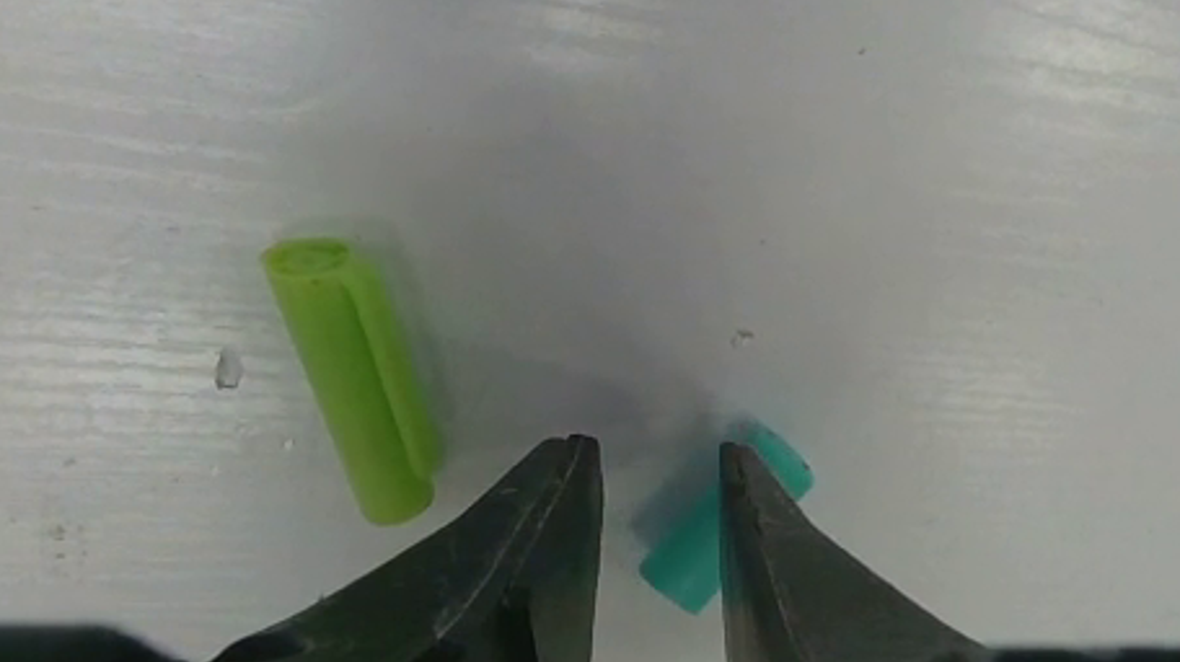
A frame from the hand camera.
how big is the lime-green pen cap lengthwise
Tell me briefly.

Best guess, 0.042 meters.

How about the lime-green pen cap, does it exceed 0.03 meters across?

Nope.

